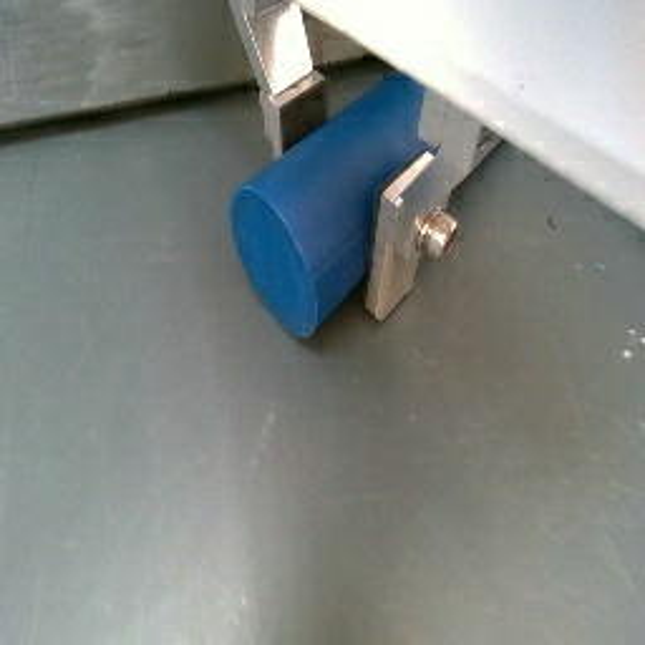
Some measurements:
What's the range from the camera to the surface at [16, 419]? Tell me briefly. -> Estimated at 0.120m.
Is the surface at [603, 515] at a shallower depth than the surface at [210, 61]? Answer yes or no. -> yes
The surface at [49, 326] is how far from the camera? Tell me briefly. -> The depth is 0.135m.
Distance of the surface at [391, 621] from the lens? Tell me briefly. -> Around 0.099m.
